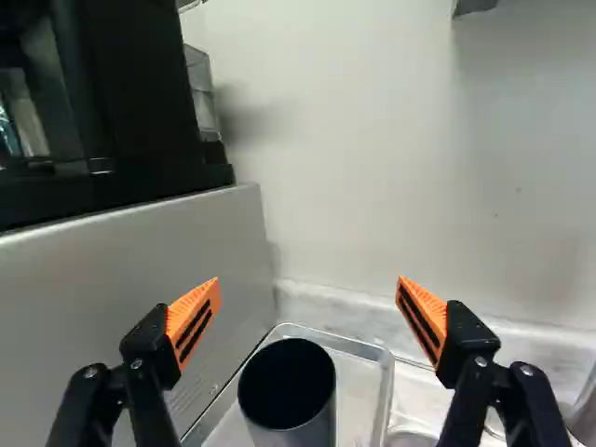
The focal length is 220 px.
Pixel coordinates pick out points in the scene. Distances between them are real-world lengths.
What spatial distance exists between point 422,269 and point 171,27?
491 mm

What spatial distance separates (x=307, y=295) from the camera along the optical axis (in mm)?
472

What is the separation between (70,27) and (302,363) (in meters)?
0.390

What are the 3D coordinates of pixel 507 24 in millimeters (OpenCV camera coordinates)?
(244, -252, 254)

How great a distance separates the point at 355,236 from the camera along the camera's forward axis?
1.370 ft

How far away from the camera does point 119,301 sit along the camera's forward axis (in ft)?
0.684

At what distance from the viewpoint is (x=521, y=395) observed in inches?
3.59

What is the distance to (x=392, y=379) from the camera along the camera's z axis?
0.358m

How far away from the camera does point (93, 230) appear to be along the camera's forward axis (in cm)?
18.6

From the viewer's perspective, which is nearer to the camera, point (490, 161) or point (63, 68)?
point (63, 68)

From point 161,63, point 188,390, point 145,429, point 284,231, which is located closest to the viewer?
point 145,429

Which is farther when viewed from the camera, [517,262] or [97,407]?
[517,262]

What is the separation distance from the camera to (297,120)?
0.396m

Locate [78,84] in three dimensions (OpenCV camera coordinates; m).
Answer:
(-0.209, -0.137, 0.196)

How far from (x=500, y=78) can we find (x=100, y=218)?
469 millimetres

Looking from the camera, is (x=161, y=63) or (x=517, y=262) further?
(x=517, y=262)

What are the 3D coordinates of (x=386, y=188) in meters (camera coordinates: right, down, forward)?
(0.133, -0.073, 0.370)

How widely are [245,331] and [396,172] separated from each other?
14.36 inches

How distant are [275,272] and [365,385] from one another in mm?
282

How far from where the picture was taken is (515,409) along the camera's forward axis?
0.315 ft

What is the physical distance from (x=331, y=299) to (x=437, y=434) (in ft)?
0.797

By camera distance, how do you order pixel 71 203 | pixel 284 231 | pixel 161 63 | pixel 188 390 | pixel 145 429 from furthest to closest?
pixel 284 231, pixel 188 390, pixel 161 63, pixel 71 203, pixel 145 429

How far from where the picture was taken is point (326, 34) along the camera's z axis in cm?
33.8
